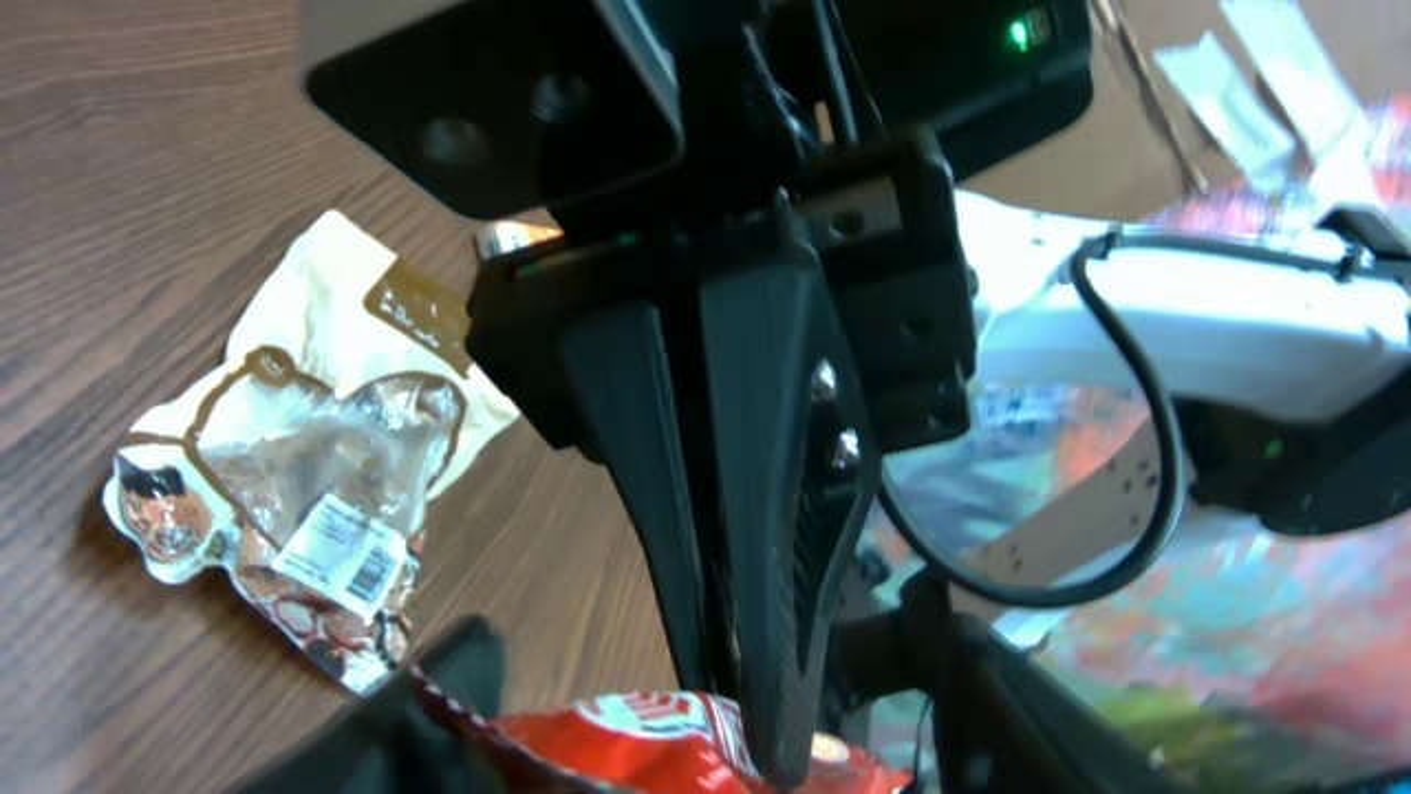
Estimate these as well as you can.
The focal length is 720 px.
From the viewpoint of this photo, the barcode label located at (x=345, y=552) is 32.3 cm away.
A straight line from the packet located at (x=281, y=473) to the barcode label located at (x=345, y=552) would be 4.5 cm long.
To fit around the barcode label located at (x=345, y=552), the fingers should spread 4.7 cm.
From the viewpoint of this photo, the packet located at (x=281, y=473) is 31.9 cm away.
